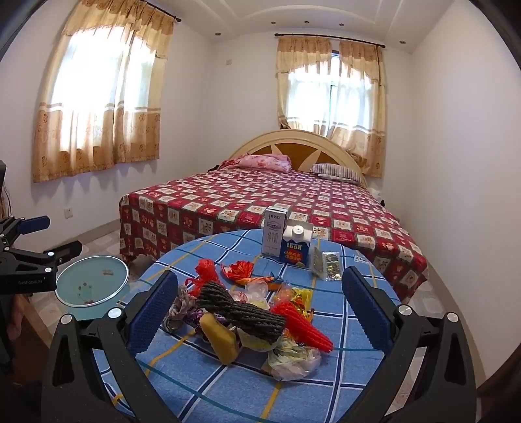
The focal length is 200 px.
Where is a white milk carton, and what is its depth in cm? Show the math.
Position in the image: (275, 216)
Edge pixels: (263, 230), (282, 233)
Apparent size = √((282 − 263)² + (233 − 230)²) = 19 px
Actual size ≈ 5.3 cm
Distance = focal length × actual size / apparent size = 200 × 5.3 / 19 = 55.8 cm
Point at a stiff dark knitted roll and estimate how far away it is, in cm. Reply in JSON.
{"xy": [261, 323], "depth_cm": 21.8}
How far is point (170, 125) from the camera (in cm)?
226.0
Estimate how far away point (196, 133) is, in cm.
281.2
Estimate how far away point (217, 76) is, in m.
2.607
